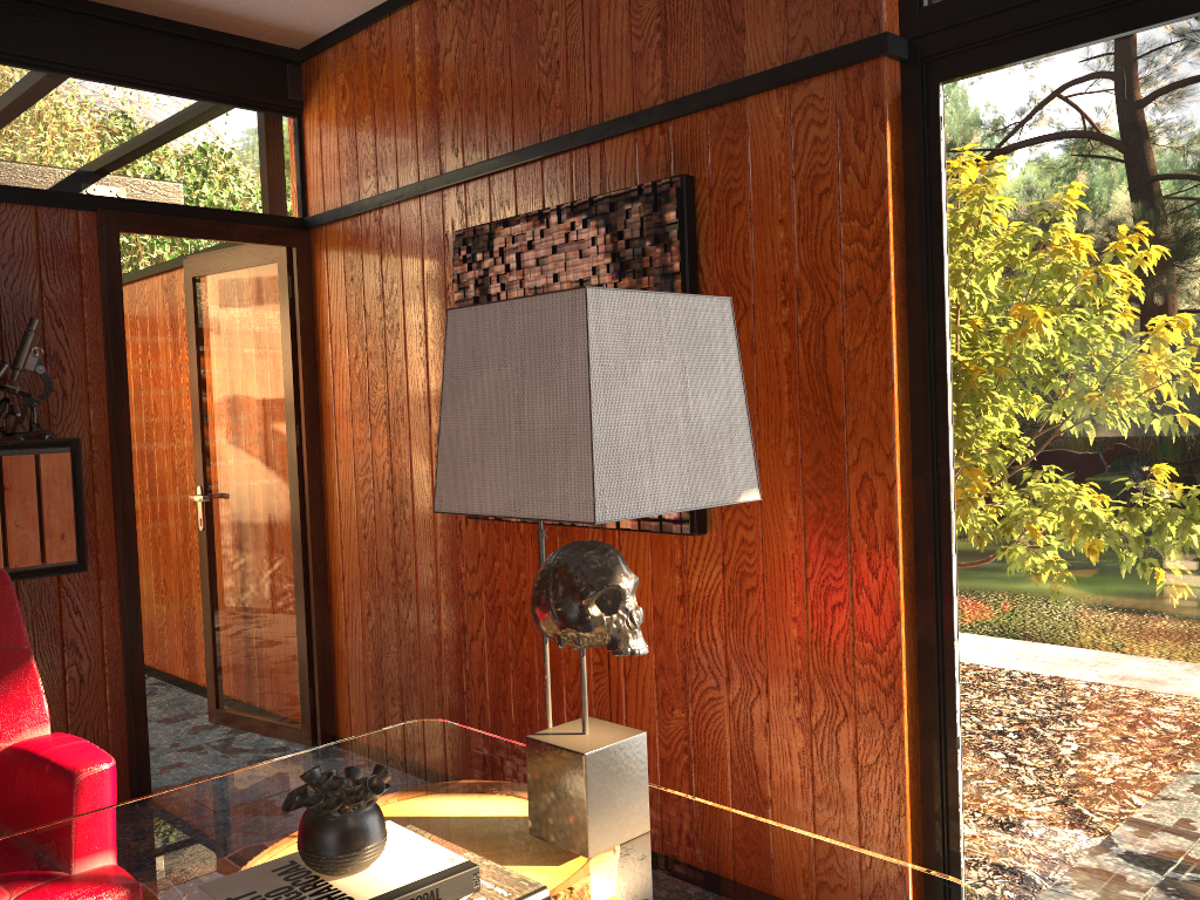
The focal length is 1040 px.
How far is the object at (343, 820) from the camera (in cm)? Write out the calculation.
Edge pixels: (345, 767), (345, 876)
True size: about 12.6 cm
Size in the image = 876 - 767 = 109 px
Distance = focal length * true size / size in the image = 1040 * 12.6 / 109 = 120.2 cm
